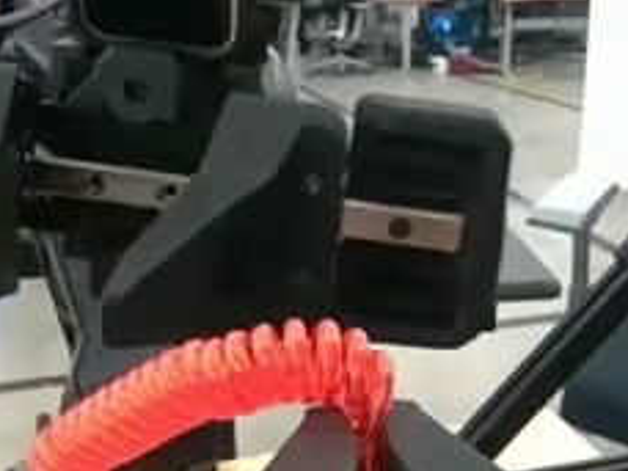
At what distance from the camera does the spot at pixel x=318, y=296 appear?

about 8 inches

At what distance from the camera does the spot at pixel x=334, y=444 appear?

about 4 inches

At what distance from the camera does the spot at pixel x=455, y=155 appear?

about 9 inches

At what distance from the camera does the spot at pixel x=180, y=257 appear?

about 7 inches

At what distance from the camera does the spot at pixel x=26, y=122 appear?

about 9 inches

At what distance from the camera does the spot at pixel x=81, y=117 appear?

about 9 inches

